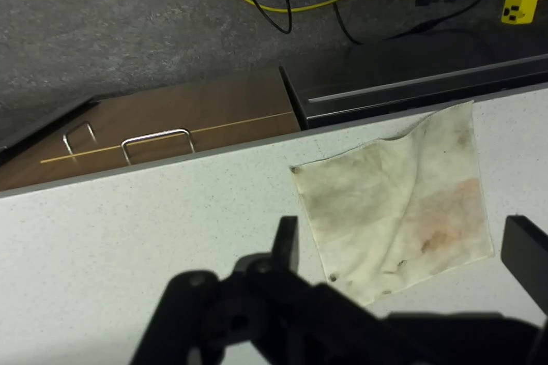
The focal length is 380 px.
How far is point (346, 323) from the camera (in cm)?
8.5
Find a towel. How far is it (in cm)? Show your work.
Location: (392, 195)
Edge pixels: (315, 241), (479, 178)
Apparent size = √((479 − 315)² + (241 − 178)²) = 176 px
True size ≈ 27.4 cm
Depth = focal length × true size / apparent size = 380 × 27.4 / 176 = 59.2 cm
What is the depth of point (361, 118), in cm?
58.6
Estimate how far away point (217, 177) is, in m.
0.529
